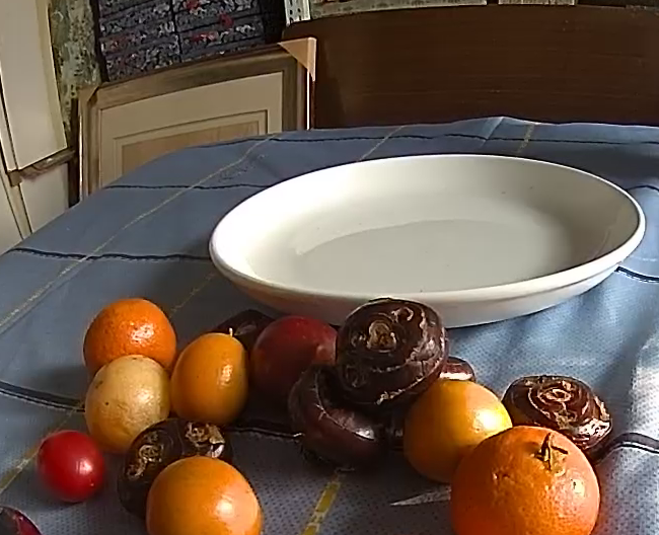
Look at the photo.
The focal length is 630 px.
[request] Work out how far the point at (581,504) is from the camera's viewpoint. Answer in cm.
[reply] Approximately 16.0 cm
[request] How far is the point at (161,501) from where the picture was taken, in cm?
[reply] Approximately 18.4 cm
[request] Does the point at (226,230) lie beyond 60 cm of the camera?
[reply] No
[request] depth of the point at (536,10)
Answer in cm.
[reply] Approximately 117.4 cm
